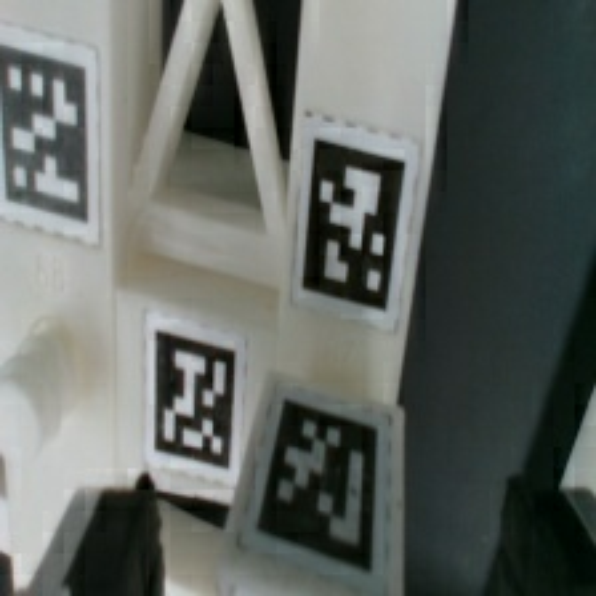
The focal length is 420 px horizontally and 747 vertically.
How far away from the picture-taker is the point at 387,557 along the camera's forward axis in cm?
7.6

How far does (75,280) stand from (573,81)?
0.192m

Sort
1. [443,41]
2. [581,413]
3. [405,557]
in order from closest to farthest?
[443,41]
[581,413]
[405,557]

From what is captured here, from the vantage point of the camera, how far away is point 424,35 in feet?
0.289

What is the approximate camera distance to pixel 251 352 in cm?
10.6

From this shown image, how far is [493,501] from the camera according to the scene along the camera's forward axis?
0.226m

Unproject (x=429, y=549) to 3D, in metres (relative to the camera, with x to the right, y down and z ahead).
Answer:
(0.071, 0.080, 0.235)

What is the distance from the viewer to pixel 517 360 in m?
0.207

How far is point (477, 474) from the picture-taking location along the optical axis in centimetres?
22.3

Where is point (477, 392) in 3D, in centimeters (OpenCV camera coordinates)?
(8.8, 2.8, 21.2)

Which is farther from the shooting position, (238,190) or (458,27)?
(458,27)

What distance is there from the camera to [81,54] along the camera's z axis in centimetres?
9.5

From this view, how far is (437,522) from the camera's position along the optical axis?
9.10 inches

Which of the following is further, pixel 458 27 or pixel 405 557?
pixel 405 557

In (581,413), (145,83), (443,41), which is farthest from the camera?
(581,413)

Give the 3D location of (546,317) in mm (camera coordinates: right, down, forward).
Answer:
(117, 7, 201)

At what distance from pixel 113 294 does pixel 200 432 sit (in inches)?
1.17

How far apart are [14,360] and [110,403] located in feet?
0.073

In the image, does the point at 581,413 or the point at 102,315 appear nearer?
the point at 102,315

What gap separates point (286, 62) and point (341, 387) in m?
0.107

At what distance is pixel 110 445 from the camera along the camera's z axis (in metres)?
0.114

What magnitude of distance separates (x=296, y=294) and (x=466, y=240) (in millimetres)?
123

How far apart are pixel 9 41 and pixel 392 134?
0.087m
